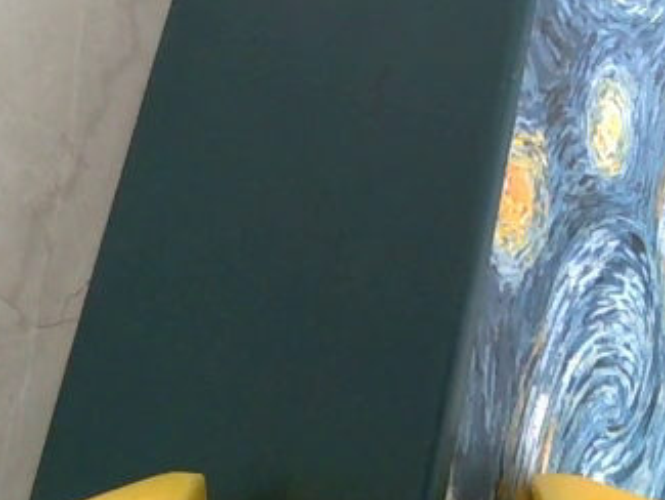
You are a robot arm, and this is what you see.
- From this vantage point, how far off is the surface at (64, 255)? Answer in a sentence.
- The estimated depth of the surface at (64, 255) from the camera is 13.0 cm.
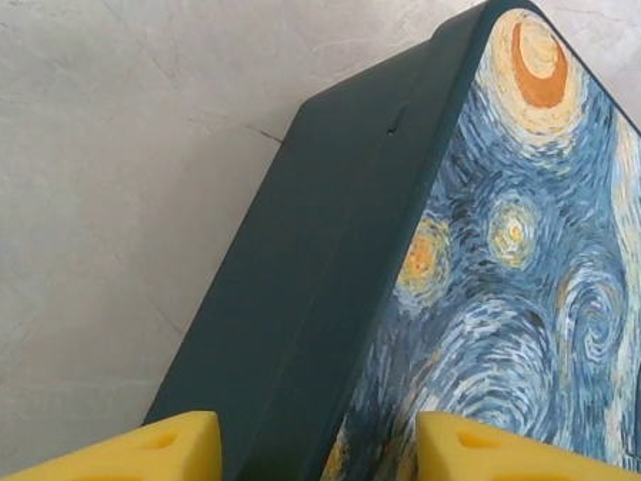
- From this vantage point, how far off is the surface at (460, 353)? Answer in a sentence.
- The estimated depth of the surface at (460, 353) from the camera is 9.8 cm.
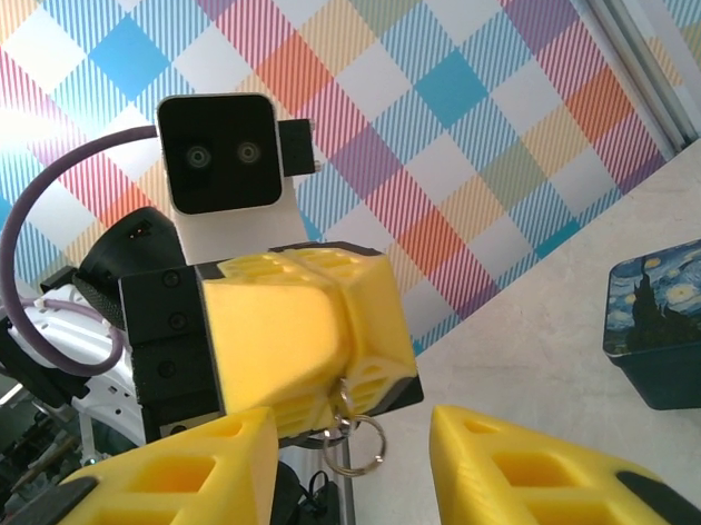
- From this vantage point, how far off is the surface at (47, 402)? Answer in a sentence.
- The estimated depth of the surface at (47, 402) from the camera is 42.5 cm.
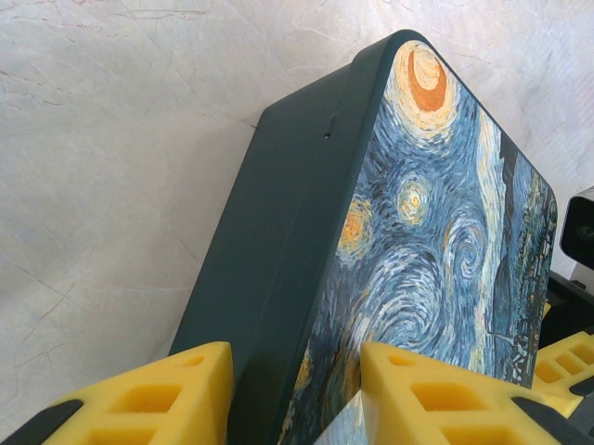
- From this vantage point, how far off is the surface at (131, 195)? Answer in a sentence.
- The estimated depth of the surface at (131, 195) from the camera is 13.1 cm.
